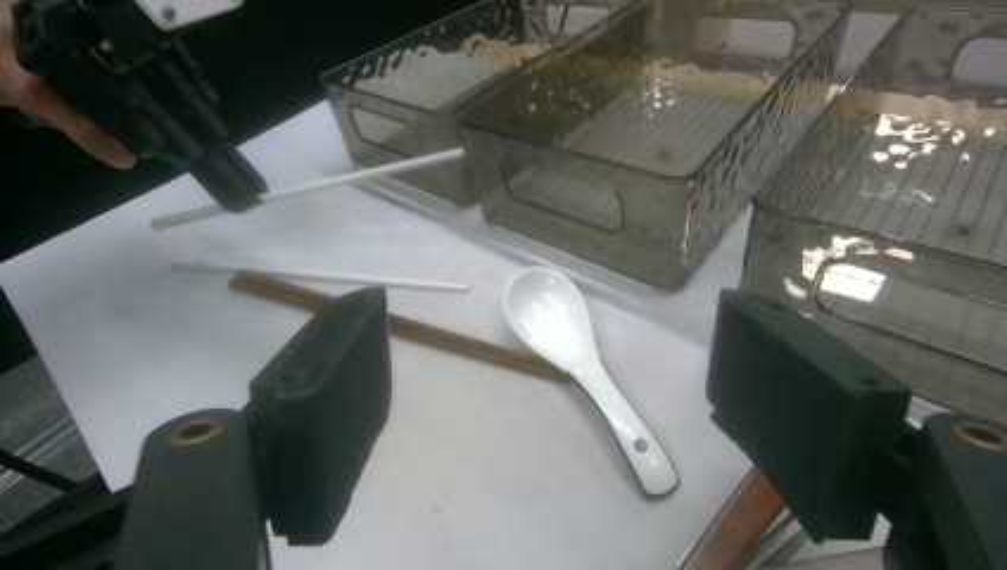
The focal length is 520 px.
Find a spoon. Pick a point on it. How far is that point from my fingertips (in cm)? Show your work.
Where the fingertips would meet: at (543, 315), depth ≈ 11.2 cm
Spoon: at (542, 302), depth ≈ 28.5 cm
Ahead = object depth − fingertip depth = 28.5 − 11.2 = 17.3 cm
Right of the fingertips ≈ 1.3 cm
Down from the fingertips ≈ 0.3 cm
Distance = √(ahead² + right² + down²) = √(17.3² + 1.3² + 0.3²) = 17.4 cm
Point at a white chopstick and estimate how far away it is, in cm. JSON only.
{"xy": [442, 157], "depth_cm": 35.5}
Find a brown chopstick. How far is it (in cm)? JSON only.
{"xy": [250, 281], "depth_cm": 35.3}
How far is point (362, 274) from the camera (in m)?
0.348
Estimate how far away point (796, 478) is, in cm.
7.9
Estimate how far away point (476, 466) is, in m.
0.235
